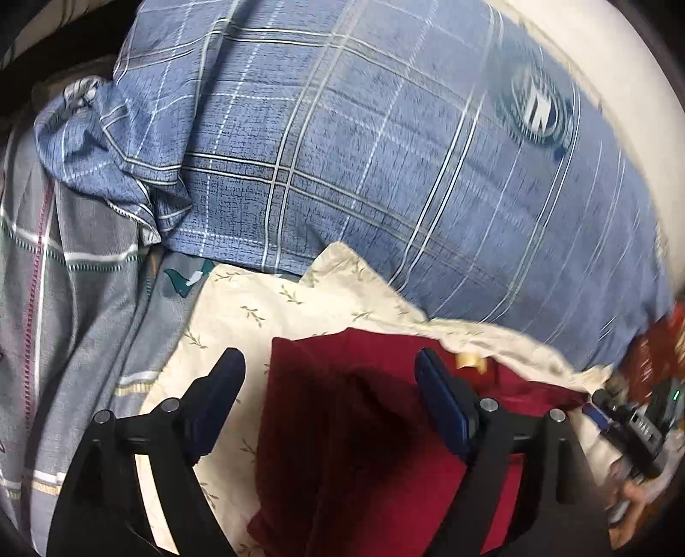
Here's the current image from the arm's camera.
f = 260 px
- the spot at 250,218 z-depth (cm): 25.6
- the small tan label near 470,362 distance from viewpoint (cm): 24.7
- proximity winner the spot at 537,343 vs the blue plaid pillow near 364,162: blue plaid pillow near 364,162
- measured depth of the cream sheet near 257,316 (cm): 22.0
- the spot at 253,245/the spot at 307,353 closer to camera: spot at 307,353
